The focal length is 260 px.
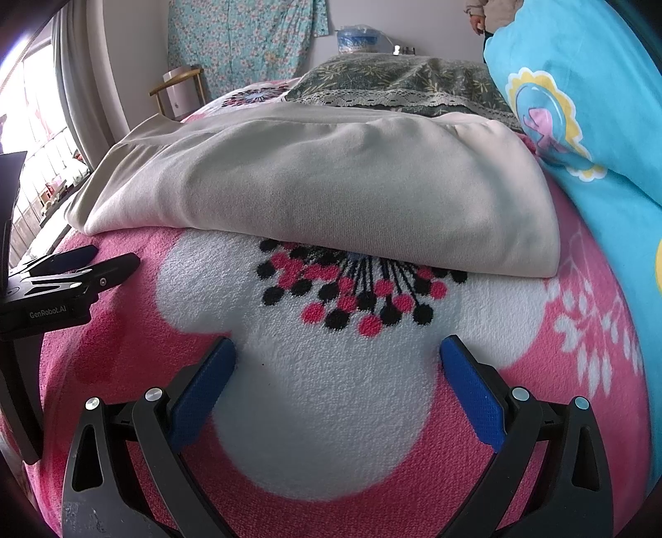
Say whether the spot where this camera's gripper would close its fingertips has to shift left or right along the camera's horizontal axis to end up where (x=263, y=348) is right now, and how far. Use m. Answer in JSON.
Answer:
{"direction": "left", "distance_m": 0.034}

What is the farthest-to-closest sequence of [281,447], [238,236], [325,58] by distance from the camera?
[325,58] → [238,236] → [281,447]

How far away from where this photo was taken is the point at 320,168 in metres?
0.14

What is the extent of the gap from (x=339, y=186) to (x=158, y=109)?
187.8 centimetres

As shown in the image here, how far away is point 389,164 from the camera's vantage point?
14.5 centimetres

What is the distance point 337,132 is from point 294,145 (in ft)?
0.12

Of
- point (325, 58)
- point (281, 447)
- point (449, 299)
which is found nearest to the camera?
point (281, 447)

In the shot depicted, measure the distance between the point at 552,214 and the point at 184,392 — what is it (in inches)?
7.99

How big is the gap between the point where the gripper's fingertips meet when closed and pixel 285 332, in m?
0.03

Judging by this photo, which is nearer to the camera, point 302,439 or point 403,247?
point 302,439

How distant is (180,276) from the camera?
0.418 feet

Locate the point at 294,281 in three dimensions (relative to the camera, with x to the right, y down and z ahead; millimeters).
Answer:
(-22, 5, 126)

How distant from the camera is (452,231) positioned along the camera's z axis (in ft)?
0.38

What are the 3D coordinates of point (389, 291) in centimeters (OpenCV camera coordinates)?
(2.4, 1.0, 12.2)

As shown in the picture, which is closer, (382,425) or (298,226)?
(382,425)

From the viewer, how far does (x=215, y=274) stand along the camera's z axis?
5.04 inches

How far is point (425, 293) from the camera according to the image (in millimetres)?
120

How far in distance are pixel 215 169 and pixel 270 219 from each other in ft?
0.18

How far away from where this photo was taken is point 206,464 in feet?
0.24

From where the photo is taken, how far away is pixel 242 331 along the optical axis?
111 millimetres

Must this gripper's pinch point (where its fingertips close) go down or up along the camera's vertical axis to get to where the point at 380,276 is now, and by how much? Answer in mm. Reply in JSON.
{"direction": "up", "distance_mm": 33}

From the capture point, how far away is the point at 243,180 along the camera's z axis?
13.3 centimetres

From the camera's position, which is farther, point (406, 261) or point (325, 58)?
point (325, 58)

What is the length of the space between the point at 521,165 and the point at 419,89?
0.683ft

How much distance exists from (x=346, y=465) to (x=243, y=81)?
6.663 feet

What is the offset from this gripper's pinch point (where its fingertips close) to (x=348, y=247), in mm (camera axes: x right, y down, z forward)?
(4, -48, 1)

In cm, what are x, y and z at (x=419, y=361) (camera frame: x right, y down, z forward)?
(3.5, 3.9, 10.1)
